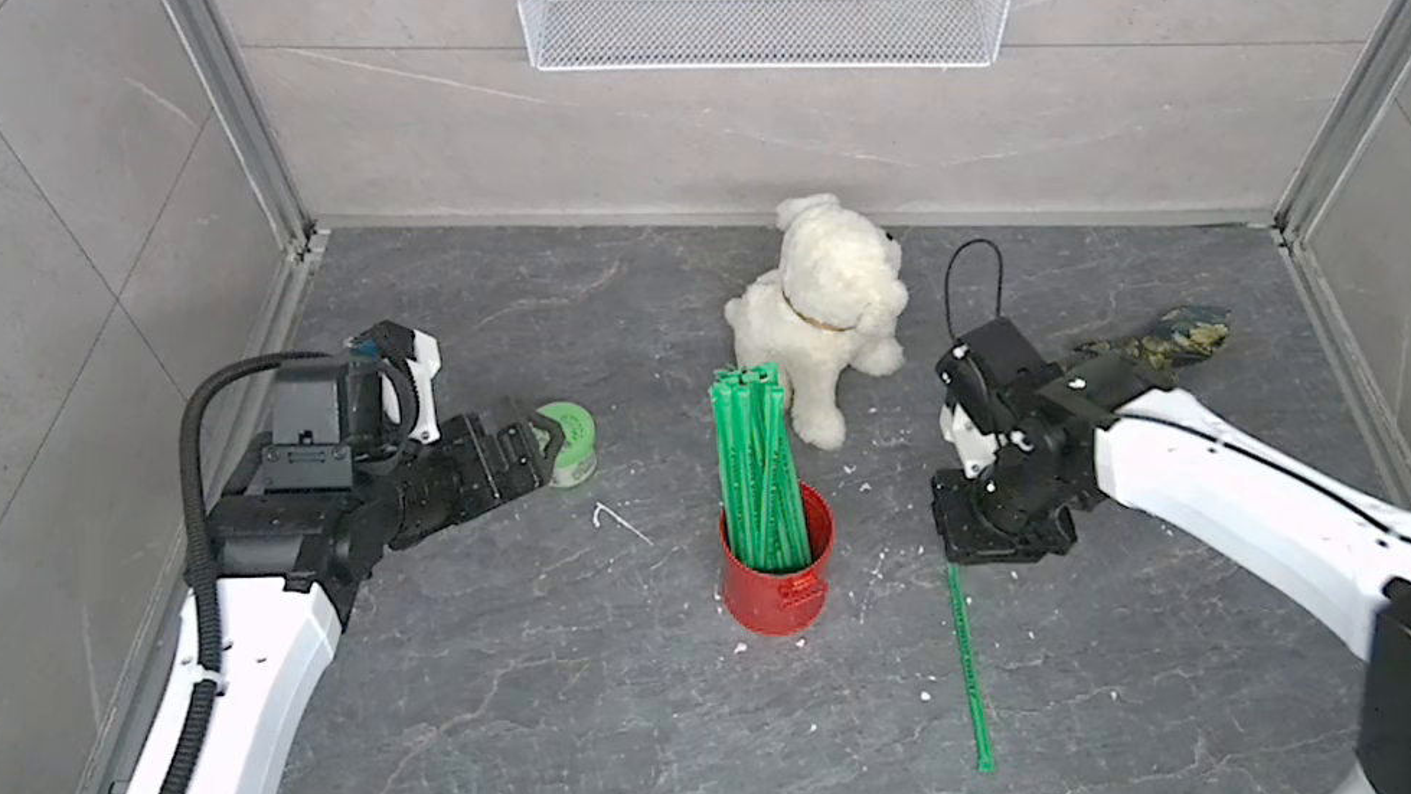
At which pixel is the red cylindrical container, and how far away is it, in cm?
(774, 603), 85.3 cm
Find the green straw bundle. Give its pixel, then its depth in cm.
(768, 519), 86.3 cm
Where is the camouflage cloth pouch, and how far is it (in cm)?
(1184, 336), 107.3 cm
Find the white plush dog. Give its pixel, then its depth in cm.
(830, 309), 94.5 cm
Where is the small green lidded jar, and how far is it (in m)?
(577, 448), 0.991 m
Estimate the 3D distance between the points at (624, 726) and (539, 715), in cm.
7.2
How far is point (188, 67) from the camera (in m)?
1.065
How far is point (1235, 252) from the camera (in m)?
1.212
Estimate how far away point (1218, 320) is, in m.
1.093
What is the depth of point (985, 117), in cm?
115.8
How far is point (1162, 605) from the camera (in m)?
0.934
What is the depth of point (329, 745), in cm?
85.8
